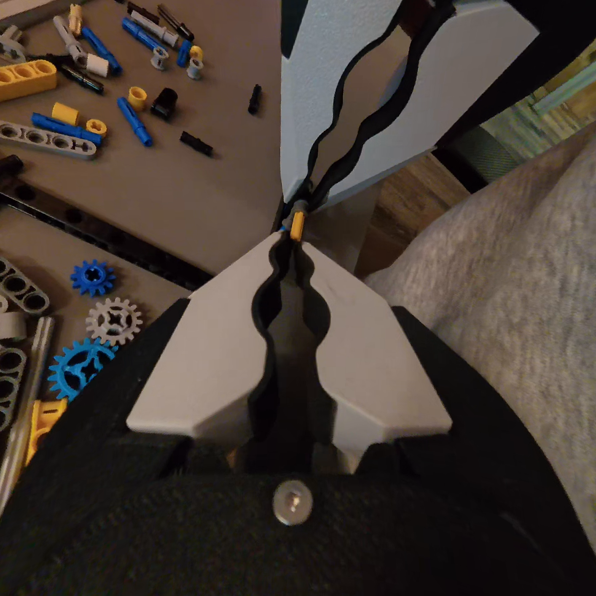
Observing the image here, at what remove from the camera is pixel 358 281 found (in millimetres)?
104

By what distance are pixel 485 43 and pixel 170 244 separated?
0.435ft

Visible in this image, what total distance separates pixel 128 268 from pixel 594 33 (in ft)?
0.55

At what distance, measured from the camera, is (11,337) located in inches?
4.15

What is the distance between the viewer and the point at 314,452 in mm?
152

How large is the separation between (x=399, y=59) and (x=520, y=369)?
13.60 inches

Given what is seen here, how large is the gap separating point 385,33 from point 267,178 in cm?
10.2

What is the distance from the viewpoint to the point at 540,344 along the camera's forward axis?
100 millimetres

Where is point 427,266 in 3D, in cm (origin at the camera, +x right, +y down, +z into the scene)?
(6.0, -1.6, 15.5)

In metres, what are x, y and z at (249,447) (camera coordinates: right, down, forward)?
(-0.019, 0.058, 0.139)

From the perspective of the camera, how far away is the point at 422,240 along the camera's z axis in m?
0.17

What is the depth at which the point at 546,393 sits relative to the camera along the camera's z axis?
0.09 metres

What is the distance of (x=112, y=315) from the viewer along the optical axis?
0.12 meters

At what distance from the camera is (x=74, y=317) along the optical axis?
12.0cm

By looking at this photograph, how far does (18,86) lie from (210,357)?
0.14m

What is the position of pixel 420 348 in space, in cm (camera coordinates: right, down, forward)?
(2.9, 1.1, 8.3)

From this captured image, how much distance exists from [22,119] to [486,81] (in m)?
0.17

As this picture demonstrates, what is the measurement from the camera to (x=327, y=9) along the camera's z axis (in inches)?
3.64
